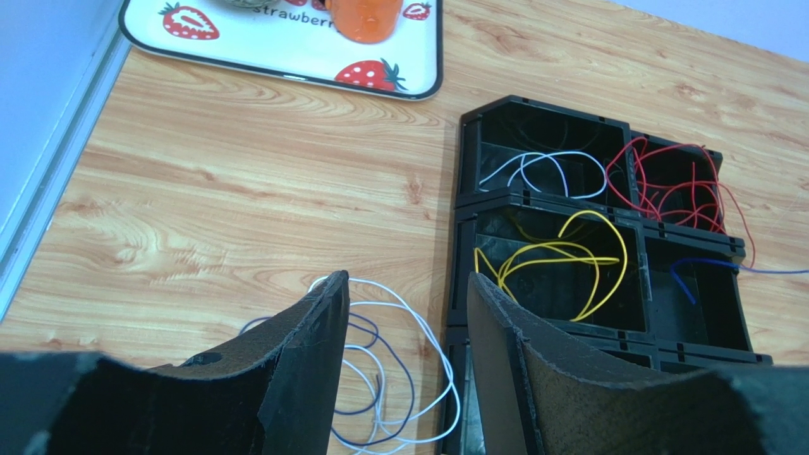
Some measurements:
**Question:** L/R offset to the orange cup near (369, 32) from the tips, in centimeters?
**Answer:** left 5

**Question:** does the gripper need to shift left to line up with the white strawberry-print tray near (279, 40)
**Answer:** Yes

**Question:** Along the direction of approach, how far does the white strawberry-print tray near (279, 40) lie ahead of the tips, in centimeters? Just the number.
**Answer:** 40

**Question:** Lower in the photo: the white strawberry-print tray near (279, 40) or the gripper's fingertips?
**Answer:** The gripper's fingertips

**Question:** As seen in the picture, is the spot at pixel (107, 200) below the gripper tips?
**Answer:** No

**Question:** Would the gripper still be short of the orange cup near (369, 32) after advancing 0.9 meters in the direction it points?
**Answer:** No

